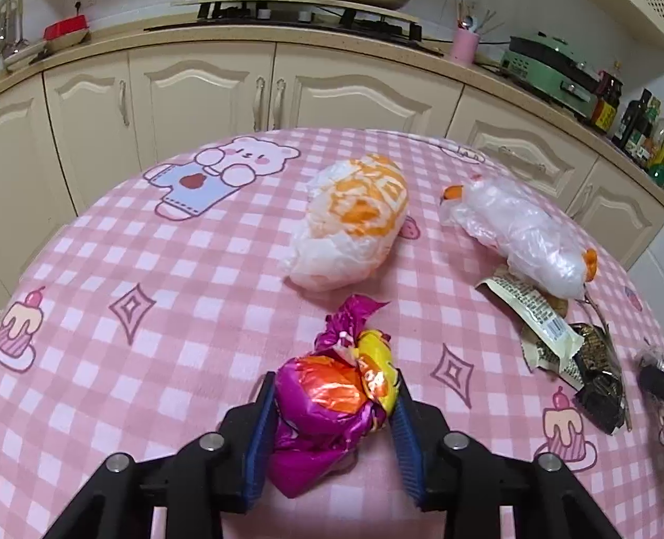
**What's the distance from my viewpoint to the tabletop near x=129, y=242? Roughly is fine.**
Approx. 166 mm.

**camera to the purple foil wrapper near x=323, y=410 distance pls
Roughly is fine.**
Approx. 93 mm.

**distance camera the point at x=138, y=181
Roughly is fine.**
Approx. 212 mm.

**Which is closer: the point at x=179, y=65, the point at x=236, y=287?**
The point at x=236, y=287.

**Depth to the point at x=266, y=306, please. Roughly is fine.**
Approx. 152 mm.

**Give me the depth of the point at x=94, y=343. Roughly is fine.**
Approx. 118 mm.

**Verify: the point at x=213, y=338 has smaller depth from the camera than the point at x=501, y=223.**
Yep.

